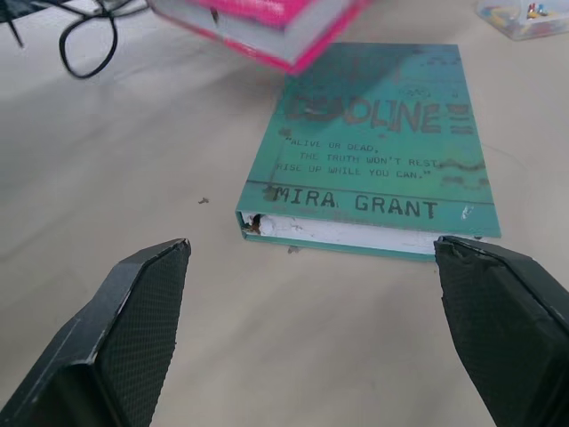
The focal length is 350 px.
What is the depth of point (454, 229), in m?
0.199
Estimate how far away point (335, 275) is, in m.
0.221
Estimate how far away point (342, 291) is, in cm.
21.3
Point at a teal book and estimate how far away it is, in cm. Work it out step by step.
Pixel: (370, 166)
Edges: (260, 147), (482, 153)
Span in the image = sqrt((482 - 260)^2 + (153 - 147)^2) = 222 px
Physical span: about 15.5 cm
Distance = focal length * physical span / span in the image = 350 * 15.5 / 222 = 24.4 cm
